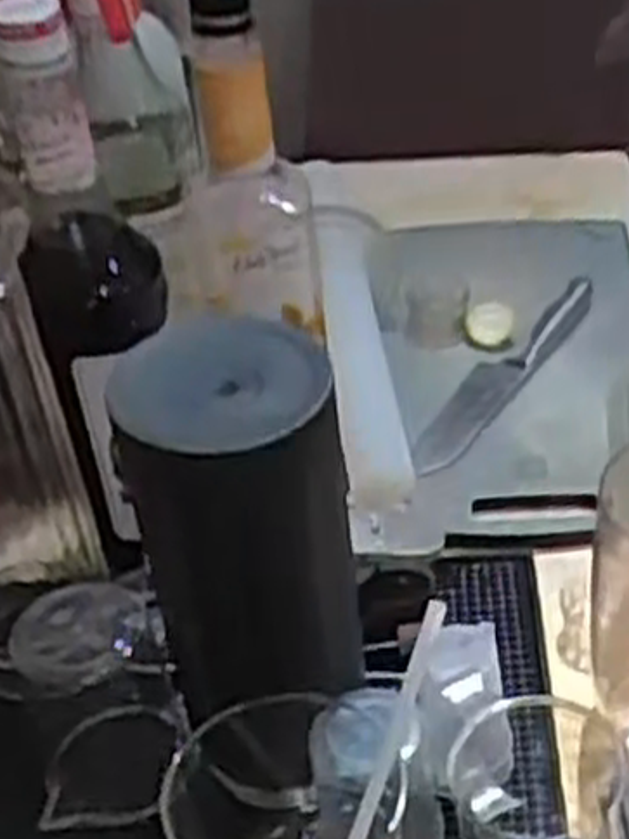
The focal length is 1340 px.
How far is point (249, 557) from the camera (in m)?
0.52
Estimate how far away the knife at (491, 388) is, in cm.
86.3
